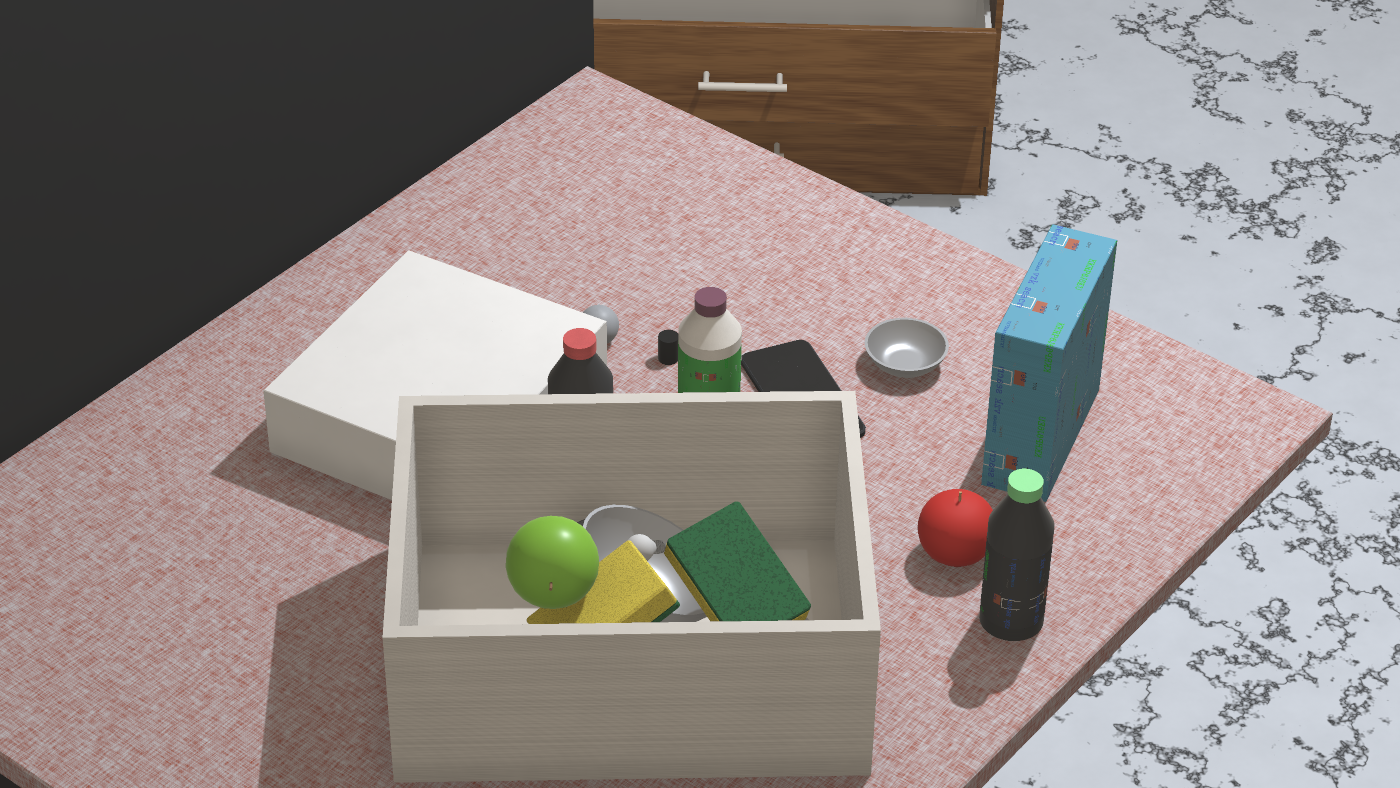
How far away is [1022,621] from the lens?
2.708m

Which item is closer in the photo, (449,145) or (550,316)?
(550,316)

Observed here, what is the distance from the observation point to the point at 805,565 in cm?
279.0

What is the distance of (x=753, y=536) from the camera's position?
103.92 inches

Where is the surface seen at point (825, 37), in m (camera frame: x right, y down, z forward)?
(0.168, -0.476, 4.131)

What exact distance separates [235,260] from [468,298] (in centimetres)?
25.3

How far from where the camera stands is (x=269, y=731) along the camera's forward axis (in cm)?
263.0

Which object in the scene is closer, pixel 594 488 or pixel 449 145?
pixel 594 488

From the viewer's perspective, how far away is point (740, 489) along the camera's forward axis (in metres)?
2.772

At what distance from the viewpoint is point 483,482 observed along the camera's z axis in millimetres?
2757

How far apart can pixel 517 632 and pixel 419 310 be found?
55.1cm

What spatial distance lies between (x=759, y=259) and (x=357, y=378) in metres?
0.481

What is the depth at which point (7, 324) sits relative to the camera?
281.5 centimetres

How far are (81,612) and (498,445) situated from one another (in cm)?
39.8

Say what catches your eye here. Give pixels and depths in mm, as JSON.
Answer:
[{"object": "bowl", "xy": [906, 346], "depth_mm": 3028}, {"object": "bulb", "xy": [647, 545], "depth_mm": 2623}]

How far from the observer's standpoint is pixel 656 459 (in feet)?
9.008

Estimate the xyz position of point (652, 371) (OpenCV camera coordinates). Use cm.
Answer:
(-4.6, -2.2, 300.2)

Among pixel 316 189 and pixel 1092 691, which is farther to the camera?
pixel 1092 691
